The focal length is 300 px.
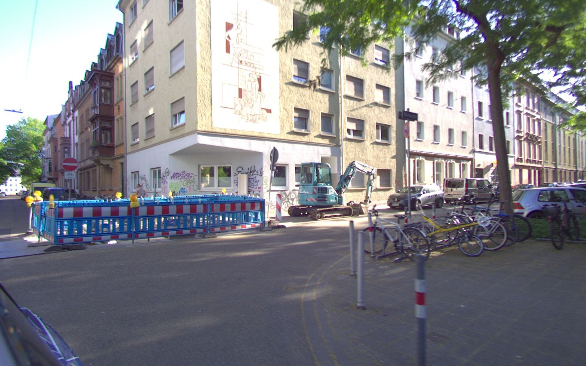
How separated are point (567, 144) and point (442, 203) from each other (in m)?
52.3

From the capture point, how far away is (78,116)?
1521 inches

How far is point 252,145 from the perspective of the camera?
15.3 m

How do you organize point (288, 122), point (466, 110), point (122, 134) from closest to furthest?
point (288, 122) < point (122, 134) < point (466, 110)

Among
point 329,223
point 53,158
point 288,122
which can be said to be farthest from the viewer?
point 53,158

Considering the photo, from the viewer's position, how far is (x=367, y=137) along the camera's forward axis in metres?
20.8

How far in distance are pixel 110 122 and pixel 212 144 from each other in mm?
15159

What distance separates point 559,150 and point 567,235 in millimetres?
57460

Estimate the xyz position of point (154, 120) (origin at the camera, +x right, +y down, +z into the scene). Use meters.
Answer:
(-7.86, -3.52, 17.91)

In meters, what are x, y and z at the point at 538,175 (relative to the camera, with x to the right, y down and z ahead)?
(35.33, -0.84, 43.02)

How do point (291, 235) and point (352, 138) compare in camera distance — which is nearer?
point (291, 235)

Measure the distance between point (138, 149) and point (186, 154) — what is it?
24.5 ft

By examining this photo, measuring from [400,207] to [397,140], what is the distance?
677 cm

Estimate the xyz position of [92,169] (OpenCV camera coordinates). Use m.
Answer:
(-19.39, -1.18, 30.20)

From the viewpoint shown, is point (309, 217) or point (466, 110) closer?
point (309, 217)

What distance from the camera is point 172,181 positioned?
16.2 m

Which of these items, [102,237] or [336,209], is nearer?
[102,237]

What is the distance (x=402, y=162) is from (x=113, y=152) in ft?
74.8

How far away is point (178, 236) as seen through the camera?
1093 centimetres

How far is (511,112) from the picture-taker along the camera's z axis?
37.5 metres

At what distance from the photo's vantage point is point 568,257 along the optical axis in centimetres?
636

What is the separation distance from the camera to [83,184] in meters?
35.3

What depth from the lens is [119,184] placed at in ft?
77.3
